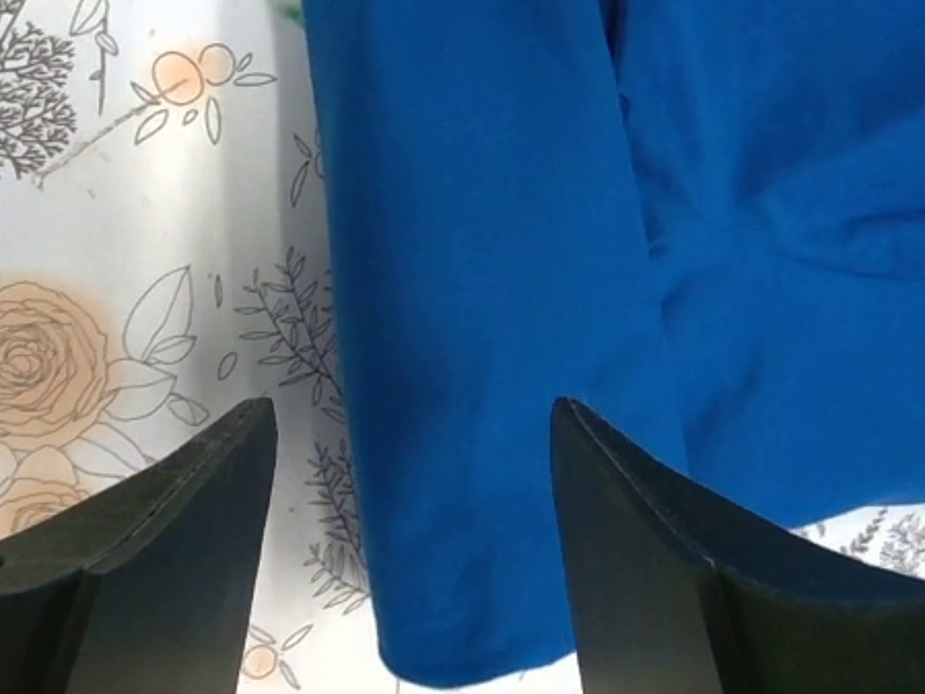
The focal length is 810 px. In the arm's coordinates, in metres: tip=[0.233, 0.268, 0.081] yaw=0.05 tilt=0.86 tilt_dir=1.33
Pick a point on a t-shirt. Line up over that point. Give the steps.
T-shirt: at (748, 120)
Where the gripper would land: (377, 397)
Error right in the picture ≈ 0.116 m
Error up in the picture ≈ 0.069 m
Picture right, in the arm's axes = (cos(yaw), sin(yaw)) = (cos(0.05), sin(0.05)) = (0.999, 0.050)
Picture up, in the arm's axes = (-sin(yaw), cos(yaw)) = (-0.050, 0.999)
Move = error right × picture right + error up × picture up = 0.116 × (0.999, 0.050) + 0.069 × (-0.050, 0.999) = (0.112, 0.075) m
New position = tip + move = (0.233, 0.268) + (0.112, 0.075) = (0.345, 0.343) m
Distance to move = √(0.112² + 0.075²) = 0.135 m
Lined up to begin with (within 0.02 m)? 0.135 ≥ 0.02, so no
